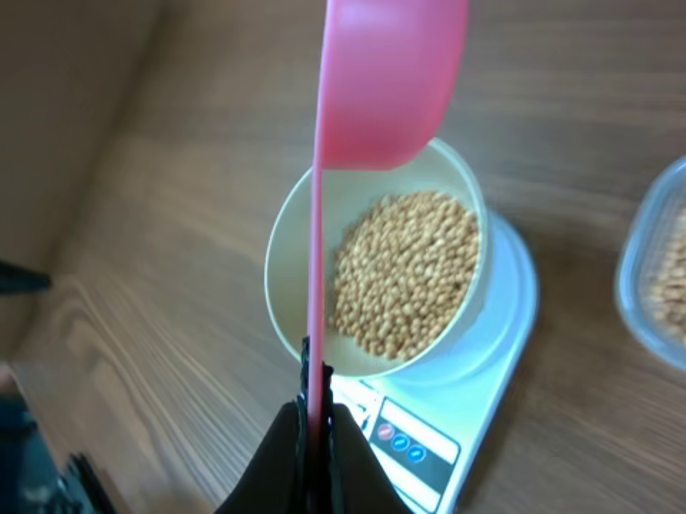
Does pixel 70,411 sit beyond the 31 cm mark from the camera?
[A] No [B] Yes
[B] Yes
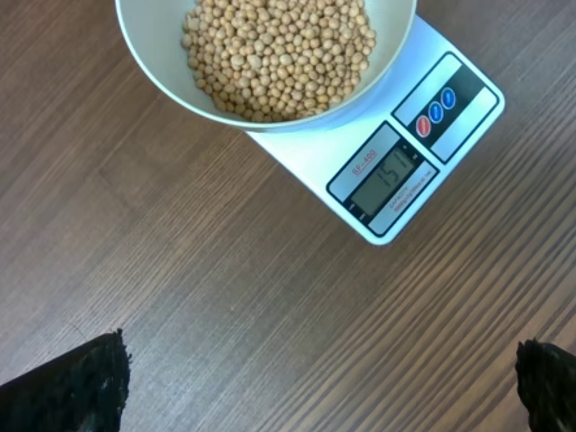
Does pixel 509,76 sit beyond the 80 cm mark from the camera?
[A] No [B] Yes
[A] No
